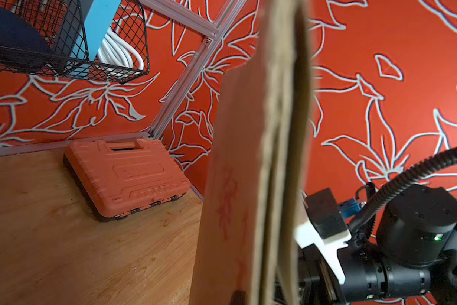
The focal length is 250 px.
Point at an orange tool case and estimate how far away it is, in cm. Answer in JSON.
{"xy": [129, 176], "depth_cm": 60.5}
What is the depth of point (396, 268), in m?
0.284
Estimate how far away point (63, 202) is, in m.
0.517
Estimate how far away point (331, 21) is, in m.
0.664
